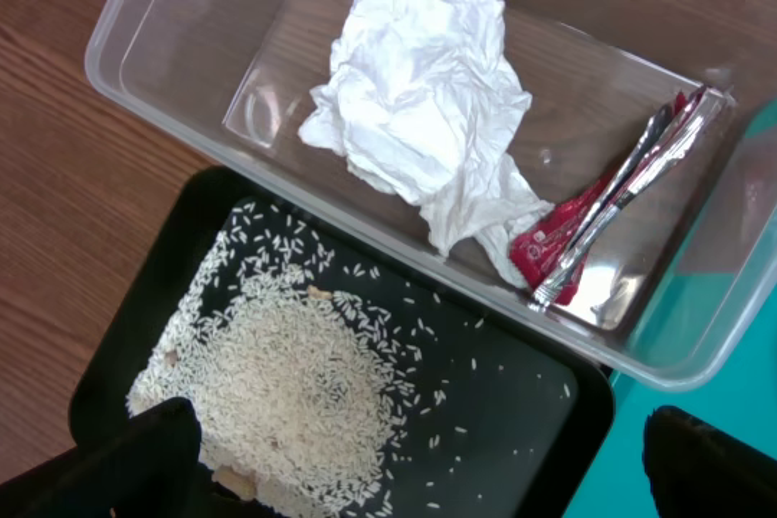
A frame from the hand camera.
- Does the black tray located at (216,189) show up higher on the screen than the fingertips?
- yes
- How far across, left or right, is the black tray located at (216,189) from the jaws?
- 13.0 centimeters to the left
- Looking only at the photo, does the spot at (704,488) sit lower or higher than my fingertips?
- lower
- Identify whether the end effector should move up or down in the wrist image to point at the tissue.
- up
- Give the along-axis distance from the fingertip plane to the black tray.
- 21.0 centimeters
